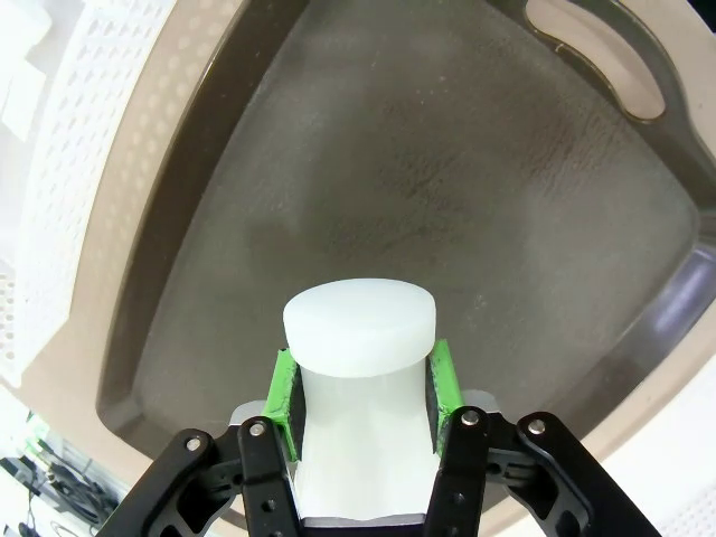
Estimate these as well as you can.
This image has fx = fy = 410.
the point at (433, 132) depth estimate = 18.1 centimetres.
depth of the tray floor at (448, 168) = 18.7 centimetres.
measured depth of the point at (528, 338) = 22.2 centimetres.
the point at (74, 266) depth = 22.8 centimetres.
